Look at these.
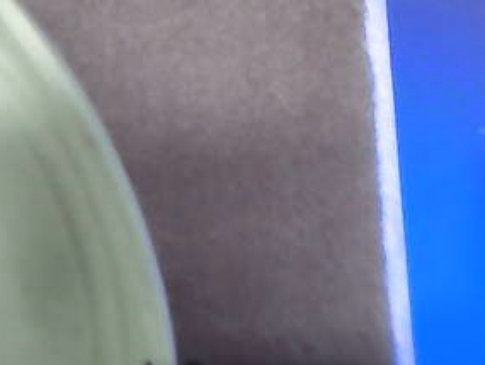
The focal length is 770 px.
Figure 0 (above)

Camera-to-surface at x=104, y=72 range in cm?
30.9
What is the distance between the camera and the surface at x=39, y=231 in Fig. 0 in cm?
15.4
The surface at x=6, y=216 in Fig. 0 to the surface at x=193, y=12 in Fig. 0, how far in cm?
16.2
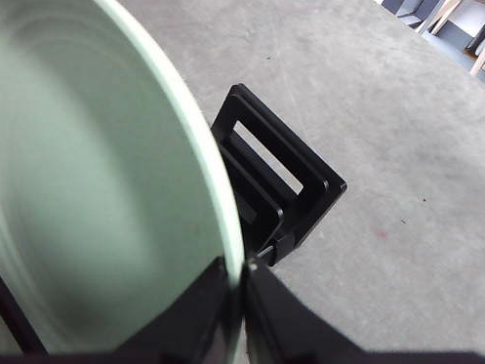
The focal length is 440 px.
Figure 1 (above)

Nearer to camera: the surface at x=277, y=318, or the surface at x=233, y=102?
surface at x=277, y=318
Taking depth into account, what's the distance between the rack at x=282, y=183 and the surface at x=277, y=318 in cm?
24.7
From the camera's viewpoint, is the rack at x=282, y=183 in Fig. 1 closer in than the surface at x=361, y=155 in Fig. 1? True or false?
True
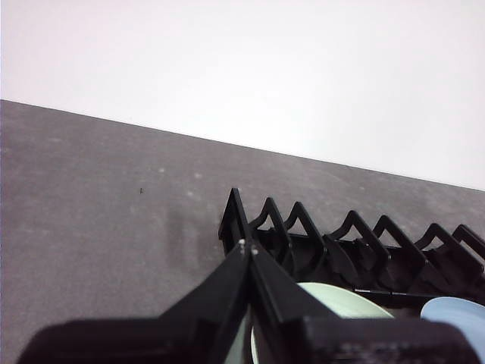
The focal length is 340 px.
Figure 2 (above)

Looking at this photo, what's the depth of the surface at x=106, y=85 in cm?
72.0
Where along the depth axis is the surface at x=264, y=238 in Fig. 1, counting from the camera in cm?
32.2
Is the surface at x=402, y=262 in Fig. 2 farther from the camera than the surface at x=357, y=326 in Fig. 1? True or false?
True
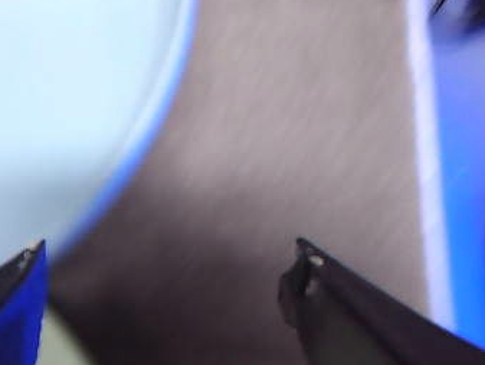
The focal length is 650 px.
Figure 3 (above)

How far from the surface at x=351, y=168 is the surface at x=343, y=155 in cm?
0.6
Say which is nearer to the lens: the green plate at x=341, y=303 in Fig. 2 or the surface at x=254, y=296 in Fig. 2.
surface at x=254, y=296 in Fig. 2
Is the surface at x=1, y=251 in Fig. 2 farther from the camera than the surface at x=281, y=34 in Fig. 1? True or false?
False
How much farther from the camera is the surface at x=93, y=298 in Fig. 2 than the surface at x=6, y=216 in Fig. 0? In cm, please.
18.8
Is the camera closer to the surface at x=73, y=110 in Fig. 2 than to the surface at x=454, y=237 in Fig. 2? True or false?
False
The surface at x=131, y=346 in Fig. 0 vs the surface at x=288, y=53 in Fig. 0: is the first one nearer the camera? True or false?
True
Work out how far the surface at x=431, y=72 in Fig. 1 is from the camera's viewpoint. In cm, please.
68.3
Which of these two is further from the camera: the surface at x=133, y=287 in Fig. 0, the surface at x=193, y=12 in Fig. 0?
surface at x=193, y=12 in Fig. 0
